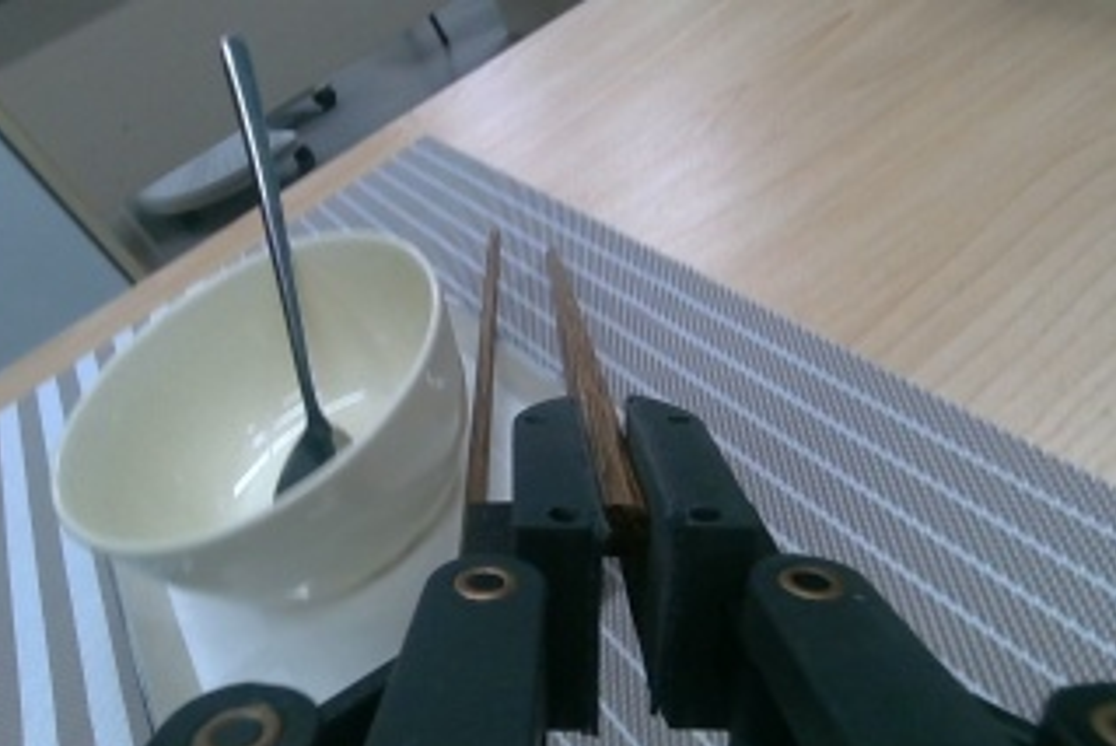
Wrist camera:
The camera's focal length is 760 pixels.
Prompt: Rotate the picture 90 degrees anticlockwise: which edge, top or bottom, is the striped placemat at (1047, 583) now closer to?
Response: top

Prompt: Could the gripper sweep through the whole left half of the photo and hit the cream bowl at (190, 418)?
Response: yes

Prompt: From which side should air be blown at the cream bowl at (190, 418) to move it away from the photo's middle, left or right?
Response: right

